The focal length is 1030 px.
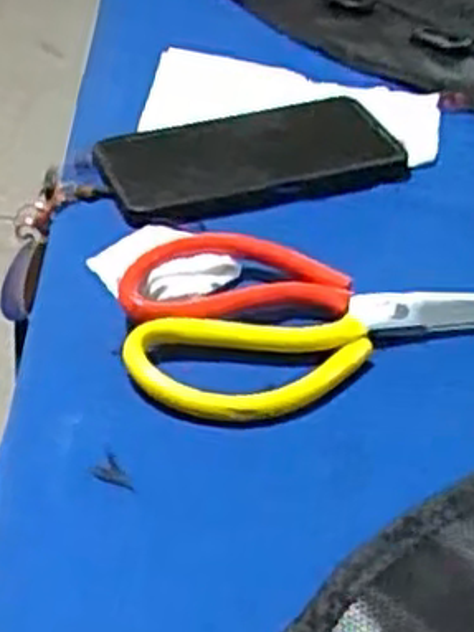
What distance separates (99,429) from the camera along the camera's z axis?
1.398 feet

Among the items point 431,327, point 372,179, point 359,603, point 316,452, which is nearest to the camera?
point 359,603

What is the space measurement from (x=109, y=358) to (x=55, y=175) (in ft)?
0.529

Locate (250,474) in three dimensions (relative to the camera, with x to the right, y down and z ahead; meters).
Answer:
(0.005, 0.065, 0.419)

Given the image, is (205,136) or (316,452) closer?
(316,452)

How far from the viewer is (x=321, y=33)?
767 millimetres

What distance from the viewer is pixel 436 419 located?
0.465 m

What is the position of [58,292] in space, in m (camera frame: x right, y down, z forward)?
(-0.089, -0.011, 0.511)

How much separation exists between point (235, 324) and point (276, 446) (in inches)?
2.49

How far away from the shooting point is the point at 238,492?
41.4 cm

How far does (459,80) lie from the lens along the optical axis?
695 millimetres

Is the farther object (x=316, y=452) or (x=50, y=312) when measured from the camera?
(x=50, y=312)

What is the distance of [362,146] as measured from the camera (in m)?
0.594

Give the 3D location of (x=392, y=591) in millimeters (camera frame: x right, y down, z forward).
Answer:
(55, 98, 365)

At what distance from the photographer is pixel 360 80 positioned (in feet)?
2.195

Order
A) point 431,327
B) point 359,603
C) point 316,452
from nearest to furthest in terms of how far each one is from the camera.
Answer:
point 359,603 → point 316,452 → point 431,327

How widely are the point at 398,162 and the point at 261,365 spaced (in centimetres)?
18.6

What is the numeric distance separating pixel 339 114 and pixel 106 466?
29.9 cm

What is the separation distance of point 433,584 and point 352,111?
33.7cm

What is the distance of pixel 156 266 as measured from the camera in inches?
19.21

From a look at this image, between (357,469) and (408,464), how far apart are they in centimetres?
2.4

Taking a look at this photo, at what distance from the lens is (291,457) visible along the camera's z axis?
430 millimetres

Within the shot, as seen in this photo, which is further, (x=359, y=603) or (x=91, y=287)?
(x=91, y=287)
